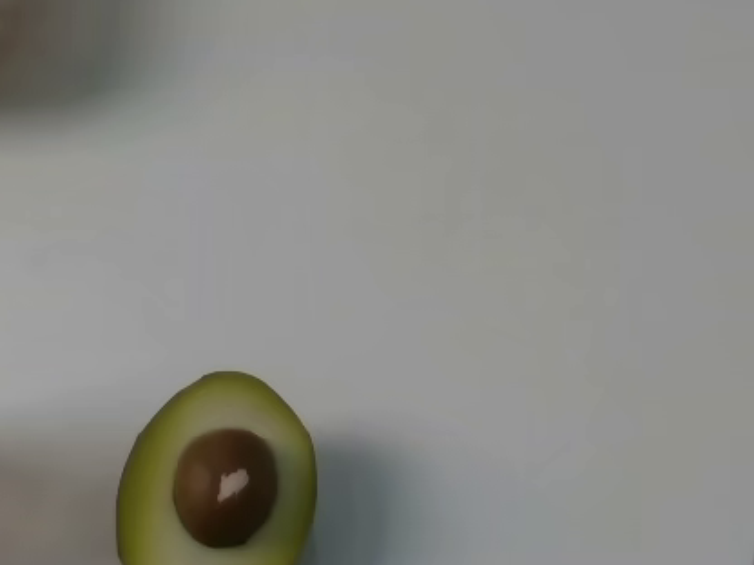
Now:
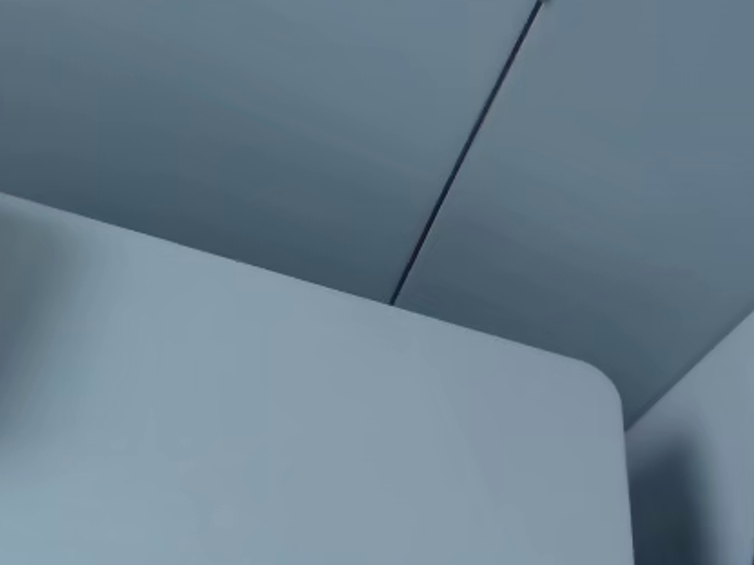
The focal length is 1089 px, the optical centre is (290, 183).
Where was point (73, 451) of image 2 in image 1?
[227, 75]
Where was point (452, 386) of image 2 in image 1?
out of view
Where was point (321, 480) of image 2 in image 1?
[524, 33]
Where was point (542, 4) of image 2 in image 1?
out of view
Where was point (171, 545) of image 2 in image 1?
[371, 130]
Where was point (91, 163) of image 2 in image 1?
out of view
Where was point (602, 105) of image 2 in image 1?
out of view
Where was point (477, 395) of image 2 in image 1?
out of view
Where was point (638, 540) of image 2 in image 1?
out of view
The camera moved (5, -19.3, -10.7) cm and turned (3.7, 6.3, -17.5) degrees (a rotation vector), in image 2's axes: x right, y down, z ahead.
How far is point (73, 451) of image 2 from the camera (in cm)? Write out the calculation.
Same point in image 1: (227, 75)
Lens distortion: small
Without the rotation = (227, 75) rotated by (-3.7, -6.3, 17.5) degrees = (133, 112)
Disparity in y = 112 - 451 = -339 px
Pixels from centre = 112 - 183 = -71 px
Depth = (focal length * move down - pixels from centre * move ahead) / disparity = (1089 * (-19.3) - (-71) * (-10.7)) / (-339) = (-21017.7 - 759.7) / (-339) = -21777.4 / (-339) = 64.2 cm
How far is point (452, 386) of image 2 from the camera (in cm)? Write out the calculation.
Same point in image 1: out of view, so can't triangulate
Depth ~ 74.9 cm
